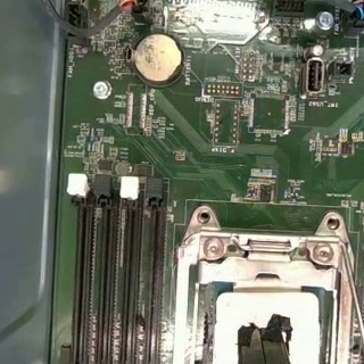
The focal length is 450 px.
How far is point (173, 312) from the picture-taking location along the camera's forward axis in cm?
19.8

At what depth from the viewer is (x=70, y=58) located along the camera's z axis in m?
0.199

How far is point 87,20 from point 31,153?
0.063 m

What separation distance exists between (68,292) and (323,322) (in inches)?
4.35

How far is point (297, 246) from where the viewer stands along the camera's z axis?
0.621 feet

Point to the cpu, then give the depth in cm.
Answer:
(258,312), 18.5 cm

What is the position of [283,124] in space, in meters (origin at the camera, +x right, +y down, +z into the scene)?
(0.044, -0.025, 0.192)

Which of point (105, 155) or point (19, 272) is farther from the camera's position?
point (105, 155)

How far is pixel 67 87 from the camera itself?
19.9cm

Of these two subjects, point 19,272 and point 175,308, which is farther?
point 175,308

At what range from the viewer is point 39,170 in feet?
0.615

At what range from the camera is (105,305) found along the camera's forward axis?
0.656 ft

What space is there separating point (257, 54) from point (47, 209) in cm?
11.1

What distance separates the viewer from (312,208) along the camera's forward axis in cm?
19.3

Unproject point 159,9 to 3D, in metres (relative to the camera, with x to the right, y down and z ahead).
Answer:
(-0.010, -0.075, 0.195)

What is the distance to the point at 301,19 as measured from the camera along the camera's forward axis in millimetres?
190

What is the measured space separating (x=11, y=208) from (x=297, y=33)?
134 millimetres
